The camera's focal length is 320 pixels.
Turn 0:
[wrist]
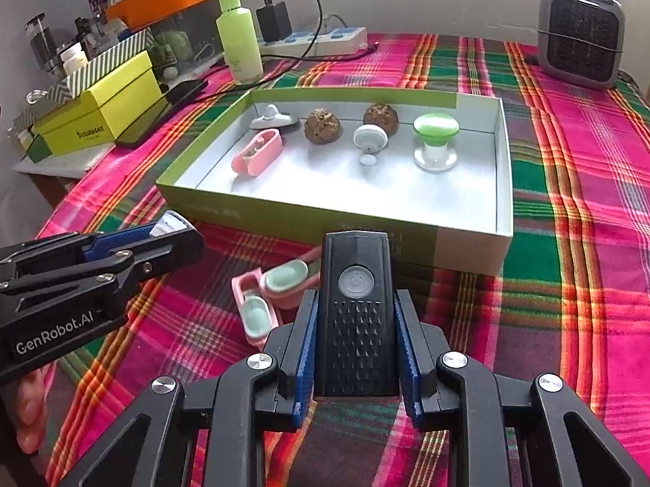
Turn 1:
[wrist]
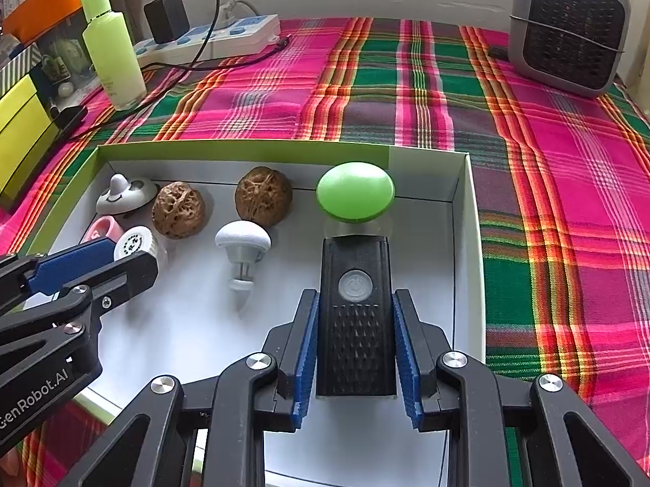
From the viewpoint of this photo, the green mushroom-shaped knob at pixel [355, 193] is 0.132 meters away.
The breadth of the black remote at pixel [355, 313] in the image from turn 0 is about 0.026 meters.
